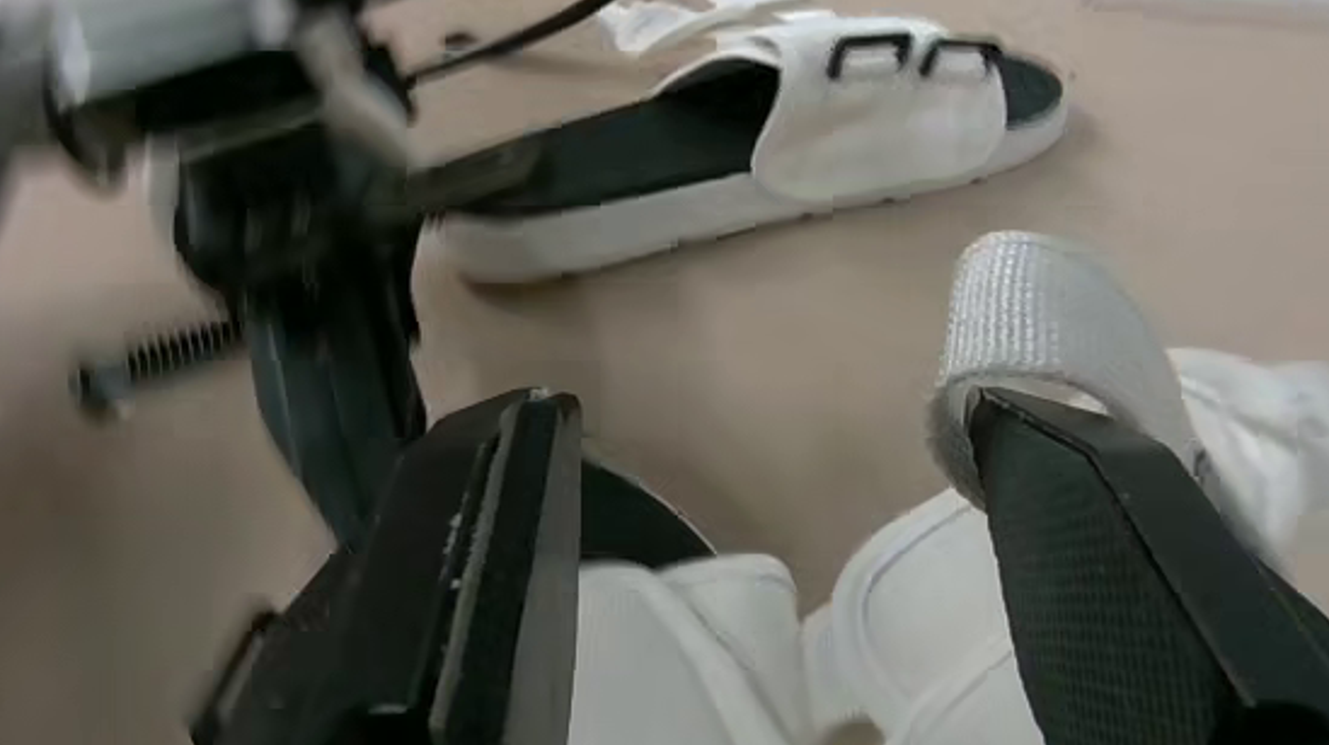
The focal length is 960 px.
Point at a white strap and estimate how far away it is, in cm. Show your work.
Position in the image: (1042, 320)
Endpoints: (940, 377), (1154, 340)
Apparent span = sqrt((1154 - 940)^2 + (377 - 340)^2) = 217 px
Physical span: about 2.5 cm
Depth = focal length * physical span / apparent span = 960 * 2.5 / 217 = 11.1 cm
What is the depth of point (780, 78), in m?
0.321
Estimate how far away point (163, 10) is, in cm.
16.2
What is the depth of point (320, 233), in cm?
20.3
